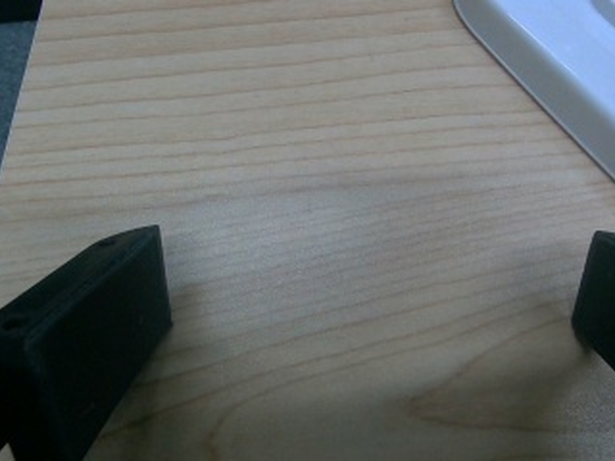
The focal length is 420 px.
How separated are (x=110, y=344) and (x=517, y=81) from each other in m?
0.130

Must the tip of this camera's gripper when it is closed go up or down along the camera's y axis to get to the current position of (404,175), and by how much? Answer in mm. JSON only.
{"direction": "up", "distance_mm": 23}

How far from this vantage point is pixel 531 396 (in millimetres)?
89

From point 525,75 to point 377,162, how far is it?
58 millimetres

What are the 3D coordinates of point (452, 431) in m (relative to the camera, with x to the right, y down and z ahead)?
(0.031, 0.043, 0.087)

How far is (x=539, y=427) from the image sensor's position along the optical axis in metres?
0.086

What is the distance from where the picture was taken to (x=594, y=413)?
0.284ft

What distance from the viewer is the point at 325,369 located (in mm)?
94

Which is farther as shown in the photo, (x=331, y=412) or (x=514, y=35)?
(x=514, y=35)

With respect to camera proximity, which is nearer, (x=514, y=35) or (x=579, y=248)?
(x=579, y=248)

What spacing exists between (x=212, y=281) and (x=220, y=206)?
0.068ft

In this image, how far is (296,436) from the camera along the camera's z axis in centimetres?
8.9

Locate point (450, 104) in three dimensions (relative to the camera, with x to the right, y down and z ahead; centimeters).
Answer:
(4.3, -3.8, 12.4)

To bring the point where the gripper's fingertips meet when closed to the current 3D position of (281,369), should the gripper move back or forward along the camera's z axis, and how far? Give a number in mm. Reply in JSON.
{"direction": "back", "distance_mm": 18}

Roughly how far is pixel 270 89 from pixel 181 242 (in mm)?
55

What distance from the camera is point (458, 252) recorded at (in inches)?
4.10

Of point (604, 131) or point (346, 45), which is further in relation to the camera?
point (346, 45)

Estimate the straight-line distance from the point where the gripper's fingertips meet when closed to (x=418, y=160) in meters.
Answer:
0.031

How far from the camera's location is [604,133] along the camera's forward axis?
0.115 m

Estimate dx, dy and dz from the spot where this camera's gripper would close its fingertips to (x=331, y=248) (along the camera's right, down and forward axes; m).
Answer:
(-0.010, -0.003, -0.006)

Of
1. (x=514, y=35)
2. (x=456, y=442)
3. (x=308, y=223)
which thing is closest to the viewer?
(x=456, y=442)

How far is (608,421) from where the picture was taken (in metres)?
0.086

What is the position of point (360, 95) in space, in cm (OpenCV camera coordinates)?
(1.6, -4.1, 12.7)

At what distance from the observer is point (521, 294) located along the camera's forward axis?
0.324 feet

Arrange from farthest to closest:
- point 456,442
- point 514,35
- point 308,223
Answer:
point 514,35 → point 308,223 → point 456,442

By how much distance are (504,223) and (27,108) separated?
0.469 ft
